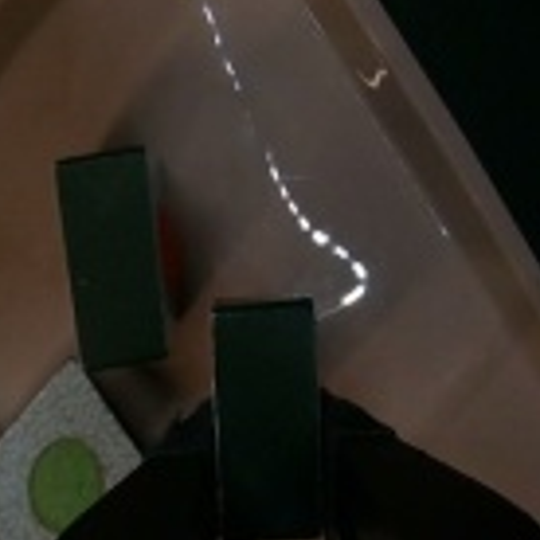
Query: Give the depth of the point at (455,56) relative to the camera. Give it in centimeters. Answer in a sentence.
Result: The point at (455,56) sits 18.1 centimeters from the camera.
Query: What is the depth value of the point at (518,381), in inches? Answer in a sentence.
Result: Along the camera's viewing axis, the point at (518,381) is 7.5 inches out.
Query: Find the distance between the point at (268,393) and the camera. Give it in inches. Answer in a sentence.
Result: Relative to the camera, the point at (268,393) sits at a depth of 4.5 inches.
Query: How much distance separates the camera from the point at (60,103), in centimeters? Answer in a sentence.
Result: The point at (60,103) is at a depth of 16.9 centimeters.
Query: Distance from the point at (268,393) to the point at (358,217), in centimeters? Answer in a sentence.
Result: The actual distance between the point at (358,217) and the point at (268,393) is close to 7.7 centimeters.
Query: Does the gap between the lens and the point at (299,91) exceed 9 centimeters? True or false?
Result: true
